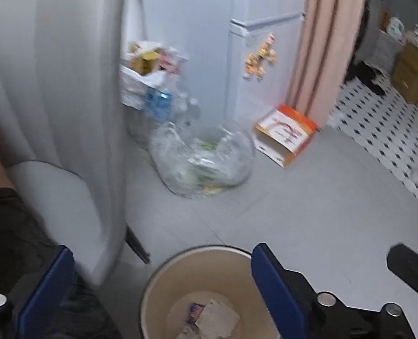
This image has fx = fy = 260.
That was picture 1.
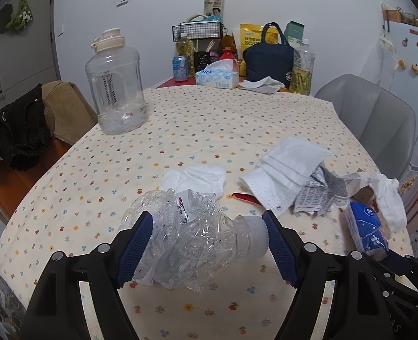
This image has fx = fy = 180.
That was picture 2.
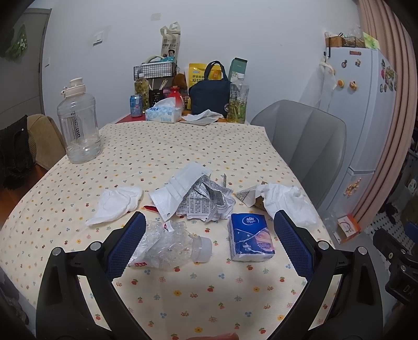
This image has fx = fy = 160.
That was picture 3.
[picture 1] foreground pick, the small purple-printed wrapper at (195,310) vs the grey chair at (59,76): The grey chair.
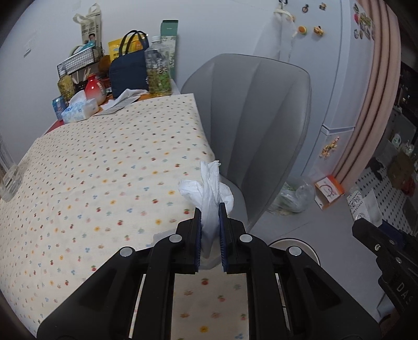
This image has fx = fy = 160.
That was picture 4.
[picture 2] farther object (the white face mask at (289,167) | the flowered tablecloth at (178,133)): The flowered tablecloth.
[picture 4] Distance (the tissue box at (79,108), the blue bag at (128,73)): 0.230 m.
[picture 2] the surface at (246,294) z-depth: 0.121 m.
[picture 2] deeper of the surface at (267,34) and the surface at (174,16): The surface at (174,16).
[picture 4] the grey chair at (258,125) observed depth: 0.456 m.
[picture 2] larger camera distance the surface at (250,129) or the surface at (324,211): The surface at (250,129).
